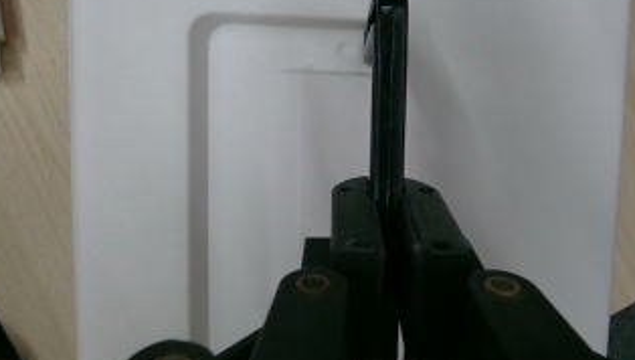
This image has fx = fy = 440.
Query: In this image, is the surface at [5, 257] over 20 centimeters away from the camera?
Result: Yes.
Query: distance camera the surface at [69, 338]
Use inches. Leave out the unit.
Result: 10.4
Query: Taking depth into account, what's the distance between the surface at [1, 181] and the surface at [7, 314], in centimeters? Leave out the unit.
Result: 7.8
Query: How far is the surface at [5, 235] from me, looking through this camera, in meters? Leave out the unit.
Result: 0.261
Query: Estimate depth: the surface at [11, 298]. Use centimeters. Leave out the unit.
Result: 26.2
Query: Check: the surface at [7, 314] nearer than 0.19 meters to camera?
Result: No.
